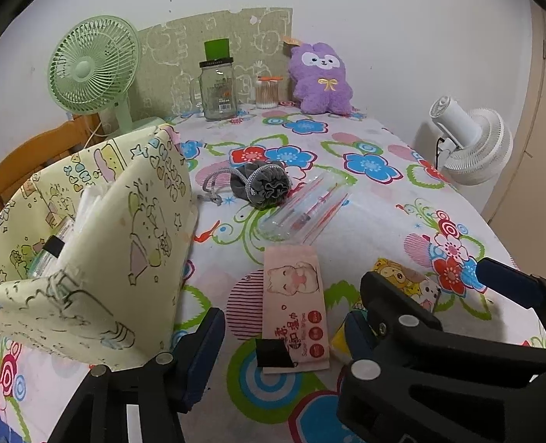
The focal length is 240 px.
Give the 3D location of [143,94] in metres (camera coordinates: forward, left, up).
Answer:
(0.518, 0.355, 0.360)

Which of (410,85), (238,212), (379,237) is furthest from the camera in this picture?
(410,85)

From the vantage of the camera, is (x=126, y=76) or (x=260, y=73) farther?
(x=260, y=73)

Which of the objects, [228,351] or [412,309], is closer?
[412,309]

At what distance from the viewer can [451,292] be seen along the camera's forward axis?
14.6 cm

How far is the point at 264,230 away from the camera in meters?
0.201

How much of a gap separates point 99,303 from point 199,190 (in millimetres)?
207

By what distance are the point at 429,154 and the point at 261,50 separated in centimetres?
69.0

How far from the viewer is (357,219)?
0.214m

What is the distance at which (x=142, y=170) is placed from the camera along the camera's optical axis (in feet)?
0.380

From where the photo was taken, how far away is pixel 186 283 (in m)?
0.169

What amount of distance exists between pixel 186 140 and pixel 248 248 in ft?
0.983

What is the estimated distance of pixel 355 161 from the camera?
12.03 inches

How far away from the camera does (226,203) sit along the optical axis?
242 mm

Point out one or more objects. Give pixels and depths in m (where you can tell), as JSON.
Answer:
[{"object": "yellow fabric storage bag", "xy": [98, 246], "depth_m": 0.074}, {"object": "white fan", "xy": [474, 143], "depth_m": 0.483}, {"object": "green fan", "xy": [94, 65]}, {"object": "yellow cartoon tissue pack", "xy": [405, 279], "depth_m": 0.128}, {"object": "tabletop", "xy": [377, 221], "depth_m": 0.213}, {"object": "grey drawstring pouch", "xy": [263, 186], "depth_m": 0.213}]

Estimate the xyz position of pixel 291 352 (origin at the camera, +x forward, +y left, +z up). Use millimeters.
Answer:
(123, -11, -76)

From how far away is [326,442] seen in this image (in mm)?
83

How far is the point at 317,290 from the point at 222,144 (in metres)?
0.295
